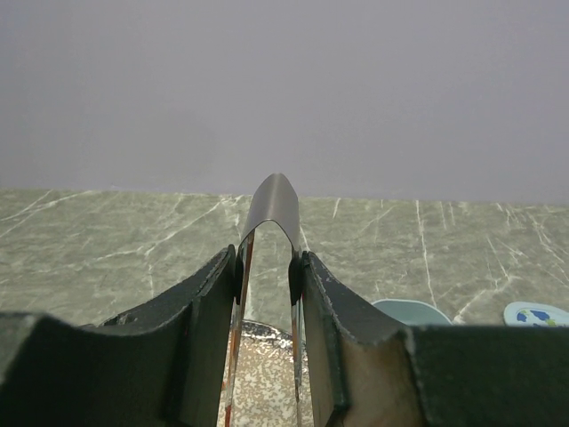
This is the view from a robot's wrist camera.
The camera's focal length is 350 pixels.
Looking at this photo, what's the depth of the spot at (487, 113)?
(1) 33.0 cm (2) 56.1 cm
(2)
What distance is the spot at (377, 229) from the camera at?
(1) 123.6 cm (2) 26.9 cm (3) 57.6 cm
(3)
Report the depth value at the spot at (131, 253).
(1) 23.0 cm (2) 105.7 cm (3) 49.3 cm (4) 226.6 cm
(3)
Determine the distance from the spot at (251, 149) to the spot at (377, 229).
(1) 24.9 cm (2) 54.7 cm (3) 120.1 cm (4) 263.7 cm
(1)
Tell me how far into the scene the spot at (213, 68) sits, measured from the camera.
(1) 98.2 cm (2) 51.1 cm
(2)
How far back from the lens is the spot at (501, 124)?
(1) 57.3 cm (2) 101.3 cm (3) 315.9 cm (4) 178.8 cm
(1)
